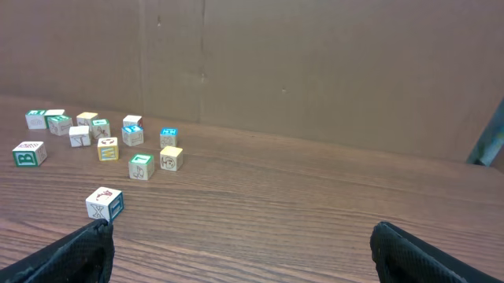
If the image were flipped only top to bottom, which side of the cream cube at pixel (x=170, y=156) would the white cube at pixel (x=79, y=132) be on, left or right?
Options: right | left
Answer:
left
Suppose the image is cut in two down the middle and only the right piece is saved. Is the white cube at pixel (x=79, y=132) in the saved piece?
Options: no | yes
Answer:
no
